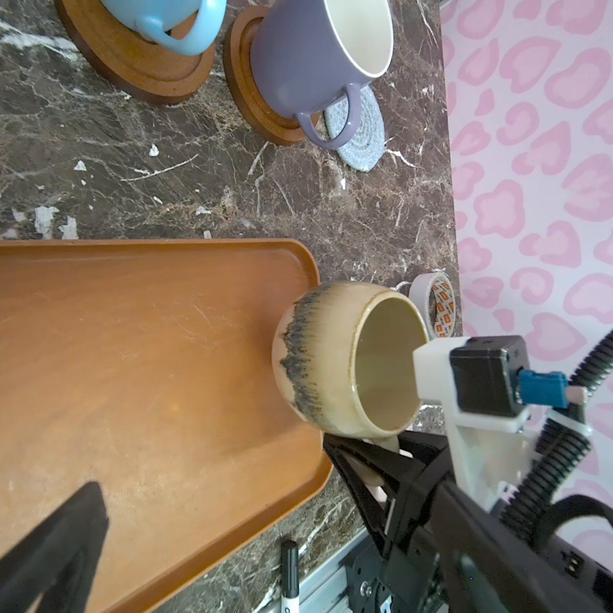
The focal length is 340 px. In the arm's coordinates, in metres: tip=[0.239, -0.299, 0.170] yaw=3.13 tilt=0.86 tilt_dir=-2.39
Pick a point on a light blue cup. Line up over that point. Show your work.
Light blue cup: at (154, 24)
Going straight down, the gripper lands at: (98, 411)
Offset right in the picture: about 0.014 m
Offset up in the picture: about 0.224 m
Picture right, in the arm's axes = (cos(yaw), sin(yaw)) = (cos(3.13), sin(3.13)) = (-1.000, 0.012)
Picture up, in the arm's axes = (-sin(yaw), cos(yaw)) = (-0.012, -1.000)
Move = offset right * picture right + offset up * picture up = 0.014 * (-1.000, 0.012) + 0.224 * (-0.012, -1.000) = (-0.017, -0.224) m
New position = tip + move = (0.239, -0.299) + (-0.017, -0.224) = (0.222, -0.523) m
Length of the move = sqrt((-0.017)^2 + (-0.224)^2) = 0.225 m
Lined up already (within 0.02 m)? 0.225 >= 0.02, so no
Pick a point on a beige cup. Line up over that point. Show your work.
Beige cup: at (351, 330)
Going straight down, the gripper lands at: (98, 411)
Offset right in the picture: about 0.106 m
Offset up in the picture: about 0.046 m
Picture right, in the arm's axes = (cos(yaw), sin(yaw)) = (cos(3.13), sin(3.13)) = (-1.000, 0.012)
Picture up, in the arm's axes = (-sin(yaw), cos(yaw)) = (-0.012, -1.000)
Move = offset right * picture right + offset up * picture up = 0.106 * (-1.000, 0.012) + 0.046 * (-0.012, -1.000) = (-0.107, -0.045) m
New position = tip + move = (0.239, -0.299) + (-0.107, -0.045) = (0.132, -0.344) m
Length of the move = sqrt((-0.107)^2 + (-0.045)^2) = 0.116 m
Lined up already (within 0.02 m)? 0.116 >= 0.02, so no
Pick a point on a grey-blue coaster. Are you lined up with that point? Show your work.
Grey-blue coaster: at (361, 151)
Going straight down, the gripper lands at: (98, 411)
Offset right in the picture: about 0.270 m
Offset up in the picture: about 0.242 m
Picture right, in the arm's axes = (cos(yaw), sin(yaw)) = (cos(3.13), sin(3.13)) = (-1.000, 0.012)
Picture up, in the arm's axes = (-sin(yaw), cos(yaw)) = (-0.012, -1.000)
Move = offset right * picture right + offset up * picture up = 0.270 * (-1.000, 0.012) + 0.242 * (-0.012, -1.000) = (-0.273, -0.239) m
New position = tip + move = (0.239, -0.299) + (-0.273, -0.239) = (-0.034, -0.538) m
Length of the move = sqrt((-0.273)^2 + (-0.239)^2) = 0.363 m
Lined up (within 0.02 m)? 0.363 >= 0.02, so no
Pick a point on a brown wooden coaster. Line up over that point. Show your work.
Brown wooden coaster: at (161, 75)
Going straight down, the gripper lands at: (98, 411)
Offset right in the picture: about 0.030 m
Offset up in the picture: about 0.216 m
Picture right, in the arm's axes = (cos(yaw), sin(yaw)) = (cos(3.13), sin(3.13)) = (-1.000, 0.012)
Picture up, in the arm's axes = (-sin(yaw), cos(yaw)) = (-0.012, -1.000)
Move = offset right * picture right + offset up * picture up = 0.030 * (-1.000, 0.012) + 0.216 * (-0.012, -1.000) = (-0.033, -0.216) m
New position = tip + move = (0.239, -0.299) + (-0.033, -0.216) = (0.206, -0.515) m
Length of the move = sqrt((-0.033)^2 + (-0.216)^2) = 0.219 m
Lined up already (within 0.02 m)? 0.219 >= 0.02, so no
